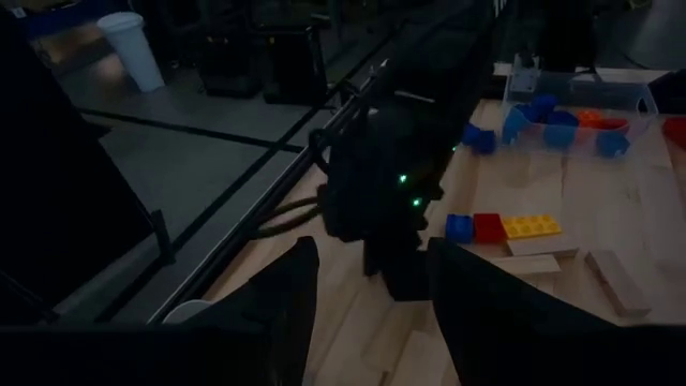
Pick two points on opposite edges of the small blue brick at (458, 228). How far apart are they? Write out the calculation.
Actual size ≈ 3.4 cm
Edges: (445, 228), (473, 228)
Apparent size = 473 − 445 = 28 px
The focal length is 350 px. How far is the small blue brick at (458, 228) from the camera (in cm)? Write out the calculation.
Depth = focal length × actual size ÷ apparent size = 350 × 3.4 ÷ 28 = 42.5 cm
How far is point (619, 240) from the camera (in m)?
0.42
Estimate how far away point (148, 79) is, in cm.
316.4
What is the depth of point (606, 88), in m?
0.61
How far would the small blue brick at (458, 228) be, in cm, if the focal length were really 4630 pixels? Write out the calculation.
Depth = focal length × actual size ÷ apparent size = 4630 × 3.4 ÷ 28 = 562.2 cm
